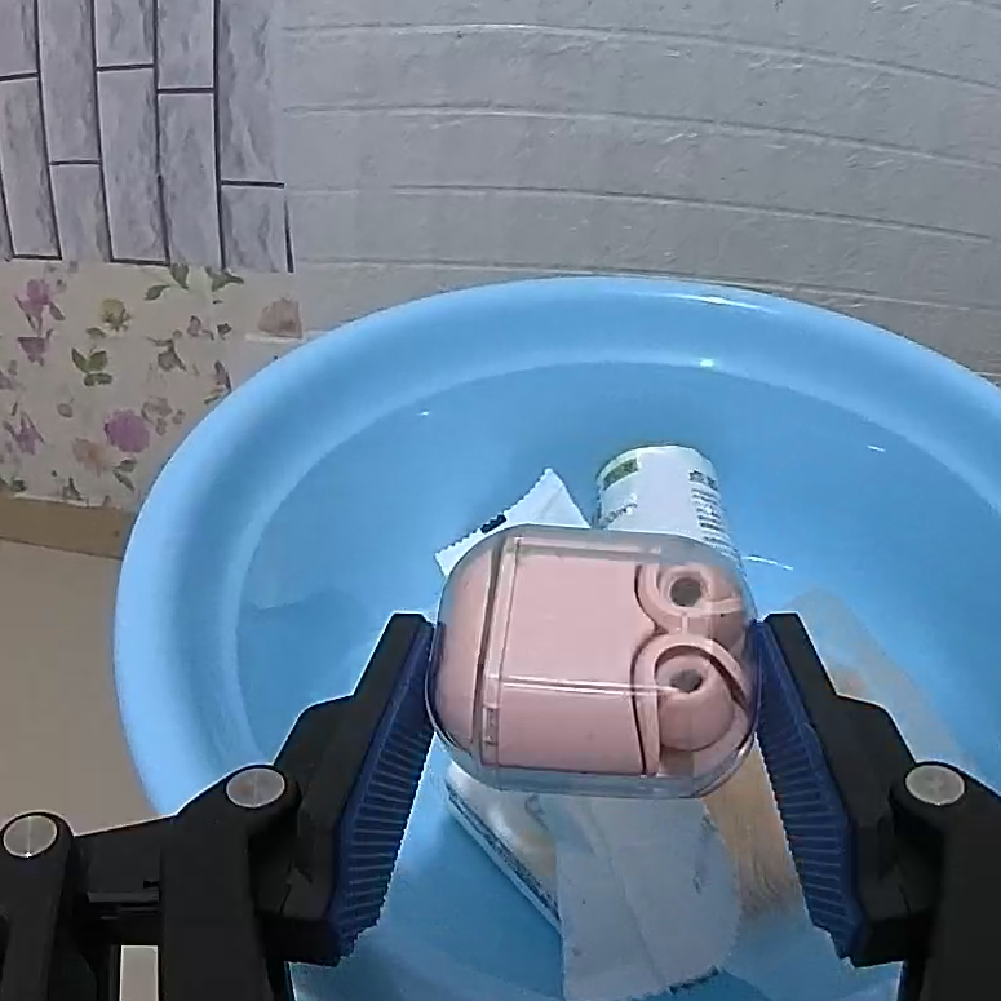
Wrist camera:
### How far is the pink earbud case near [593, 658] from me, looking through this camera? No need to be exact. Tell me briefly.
Approximately 10 cm.

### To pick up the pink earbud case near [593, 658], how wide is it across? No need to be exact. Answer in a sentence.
It measures about 4 cm.

